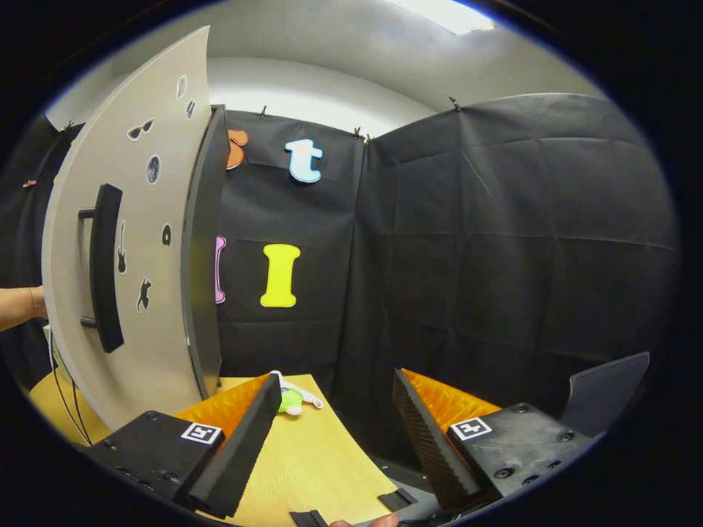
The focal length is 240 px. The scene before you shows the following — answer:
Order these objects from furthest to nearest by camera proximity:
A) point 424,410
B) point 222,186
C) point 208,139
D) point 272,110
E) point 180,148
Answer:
point 272,110, point 222,186, point 208,139, point 180,148, point 424,410

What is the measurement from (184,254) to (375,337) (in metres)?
0.91

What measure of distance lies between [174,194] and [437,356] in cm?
94.4

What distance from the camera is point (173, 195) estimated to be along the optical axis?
0.31 metres

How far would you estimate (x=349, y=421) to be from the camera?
44.08 inches

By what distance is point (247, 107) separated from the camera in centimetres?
90.9

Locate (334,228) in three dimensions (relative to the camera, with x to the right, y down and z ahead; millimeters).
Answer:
(-90, -209, 1231)

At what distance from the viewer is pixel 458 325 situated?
28.64 inches

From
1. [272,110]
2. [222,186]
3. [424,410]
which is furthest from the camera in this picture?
[272,110]

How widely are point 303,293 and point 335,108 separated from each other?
1.33m

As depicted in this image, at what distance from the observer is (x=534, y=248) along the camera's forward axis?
546 millimetres

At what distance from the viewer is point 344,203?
125.8 cm

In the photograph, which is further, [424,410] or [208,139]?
[208,139]

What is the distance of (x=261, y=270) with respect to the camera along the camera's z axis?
1039 mm

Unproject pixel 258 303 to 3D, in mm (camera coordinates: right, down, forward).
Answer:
(-438, 215, 1039)

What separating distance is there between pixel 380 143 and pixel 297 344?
1343 millimetres

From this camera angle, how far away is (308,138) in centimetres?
112.3

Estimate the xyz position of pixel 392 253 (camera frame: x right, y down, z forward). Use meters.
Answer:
(0.181, -0.050, 1.032)

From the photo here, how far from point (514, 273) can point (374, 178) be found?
891 millimetres

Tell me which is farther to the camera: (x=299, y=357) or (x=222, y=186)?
(x=299, y=357)

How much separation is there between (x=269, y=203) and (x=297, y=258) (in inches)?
13.22

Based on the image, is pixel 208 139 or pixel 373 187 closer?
pixel 208 139

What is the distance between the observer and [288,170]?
42.16 inches
